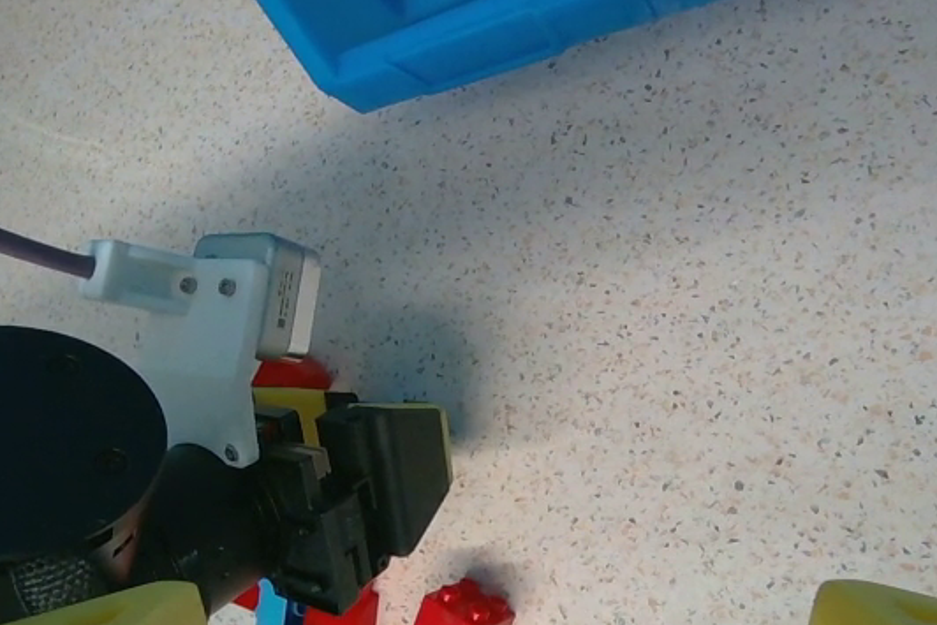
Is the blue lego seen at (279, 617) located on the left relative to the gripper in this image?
Yes.
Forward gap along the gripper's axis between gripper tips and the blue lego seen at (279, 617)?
179mm.
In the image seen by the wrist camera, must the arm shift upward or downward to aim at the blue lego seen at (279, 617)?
Down.
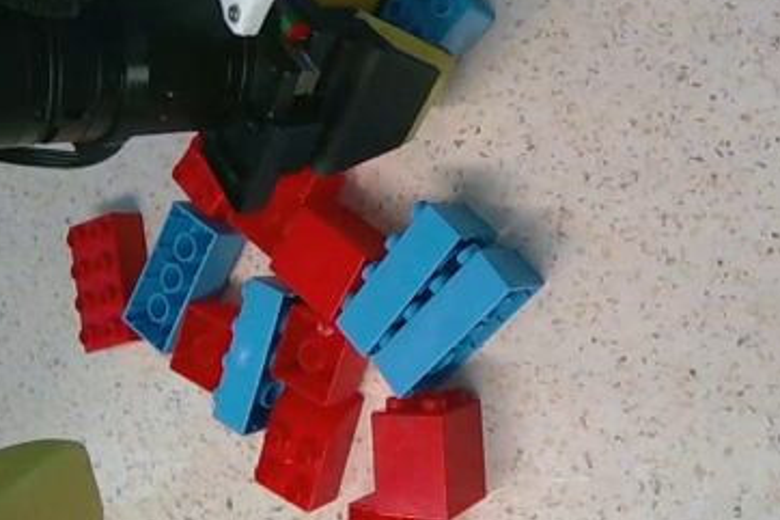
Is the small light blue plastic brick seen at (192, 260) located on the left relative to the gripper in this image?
Yes.
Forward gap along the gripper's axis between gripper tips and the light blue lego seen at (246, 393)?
201mm.
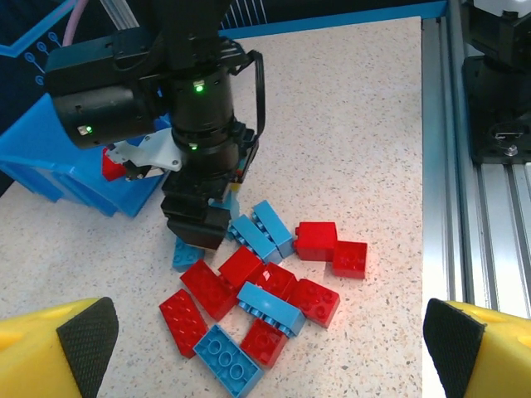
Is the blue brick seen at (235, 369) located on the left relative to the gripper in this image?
Yes.
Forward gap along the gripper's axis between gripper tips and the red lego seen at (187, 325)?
165mm.
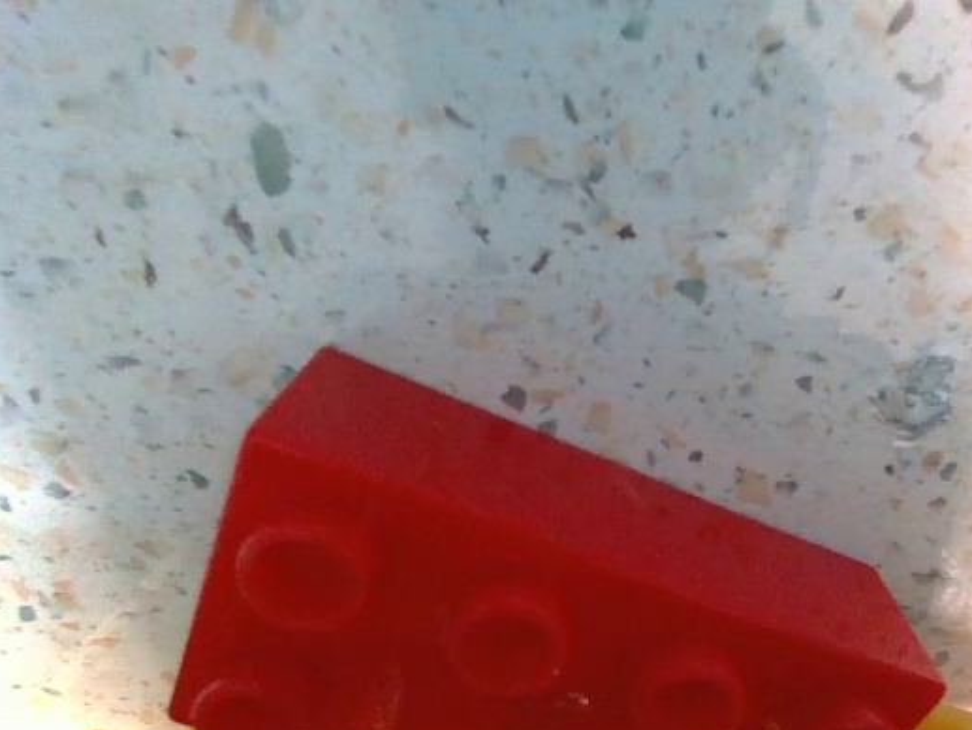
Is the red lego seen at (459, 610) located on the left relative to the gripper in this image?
Yes.
